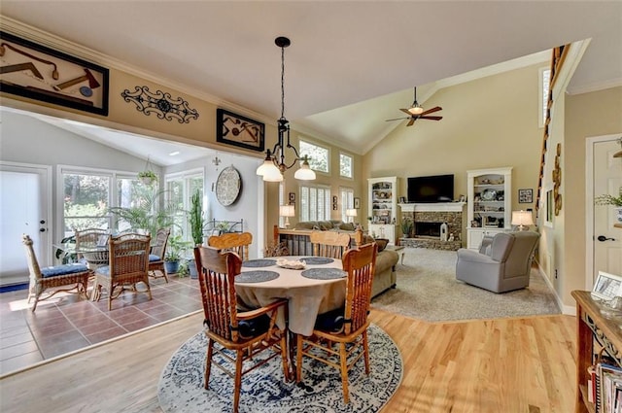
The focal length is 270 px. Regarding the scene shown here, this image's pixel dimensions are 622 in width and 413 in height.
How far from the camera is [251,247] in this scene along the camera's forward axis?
17.7 feet

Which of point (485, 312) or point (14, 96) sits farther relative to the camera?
point (485, 312)

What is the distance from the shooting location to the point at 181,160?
22.5 ft

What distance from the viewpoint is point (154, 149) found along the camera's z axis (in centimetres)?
609

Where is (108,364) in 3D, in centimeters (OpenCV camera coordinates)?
(-176, 138, 231)

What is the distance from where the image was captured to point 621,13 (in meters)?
2.04

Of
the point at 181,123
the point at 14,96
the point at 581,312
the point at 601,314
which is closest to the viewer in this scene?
the point at 601,314

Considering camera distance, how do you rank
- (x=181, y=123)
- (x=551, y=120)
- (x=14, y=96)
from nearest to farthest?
(x=14, y=96)
(x=181, y=123)
(x=551, y=120)

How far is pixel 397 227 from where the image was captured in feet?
30.9

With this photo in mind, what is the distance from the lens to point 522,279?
4336mm

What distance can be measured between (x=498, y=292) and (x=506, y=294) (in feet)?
0.40

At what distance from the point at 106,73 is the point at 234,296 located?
8.49 ft

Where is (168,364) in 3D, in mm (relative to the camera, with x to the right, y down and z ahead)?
(-1230, 1368, 2293)

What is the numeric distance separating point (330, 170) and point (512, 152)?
5.21 m

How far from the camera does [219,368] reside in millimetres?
2041

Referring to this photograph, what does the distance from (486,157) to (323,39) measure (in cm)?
764

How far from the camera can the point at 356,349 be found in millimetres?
2514

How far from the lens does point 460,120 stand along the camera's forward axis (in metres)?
8.38

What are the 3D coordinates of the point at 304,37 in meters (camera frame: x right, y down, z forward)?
(-0.06, -1.50, 2.35)

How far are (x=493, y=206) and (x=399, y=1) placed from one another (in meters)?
7.97

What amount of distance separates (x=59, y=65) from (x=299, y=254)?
11.5 ft

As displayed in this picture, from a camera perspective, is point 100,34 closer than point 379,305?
Yes

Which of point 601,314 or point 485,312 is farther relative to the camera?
point 485,312
